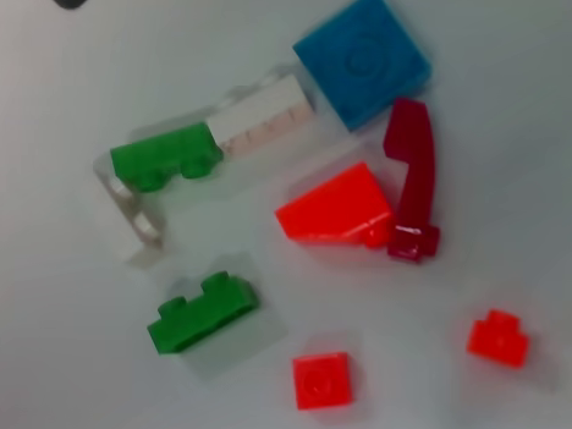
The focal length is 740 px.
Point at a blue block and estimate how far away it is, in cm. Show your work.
Pixel: (361, 56)
Edges: (332, 17), (392, 100)
Span in the image = √((392 − 332)² + (100 − 17)²) = 102 px
Physical span ≈ 3.3 cm
Depth = focal length × physical span / span in the image = 740 × 3.3 / 102 = 23.9 cm
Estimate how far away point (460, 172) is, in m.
0.232
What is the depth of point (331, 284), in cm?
23.3
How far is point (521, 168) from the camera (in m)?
0.229
